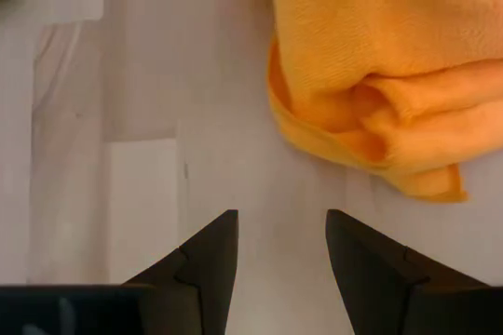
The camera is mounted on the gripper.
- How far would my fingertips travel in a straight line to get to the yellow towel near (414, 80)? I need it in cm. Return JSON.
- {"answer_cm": 8.2}
